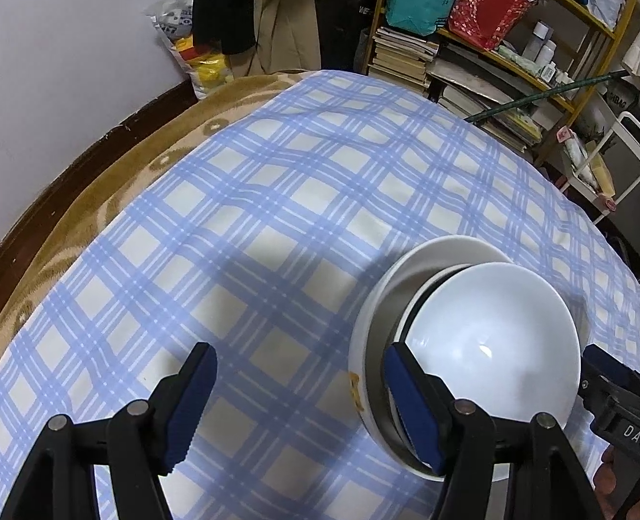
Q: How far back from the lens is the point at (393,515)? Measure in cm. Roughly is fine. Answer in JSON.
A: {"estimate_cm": 14}
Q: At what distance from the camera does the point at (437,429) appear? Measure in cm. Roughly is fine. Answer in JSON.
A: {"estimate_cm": 7}
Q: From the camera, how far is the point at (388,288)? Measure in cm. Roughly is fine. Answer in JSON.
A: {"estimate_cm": 14}
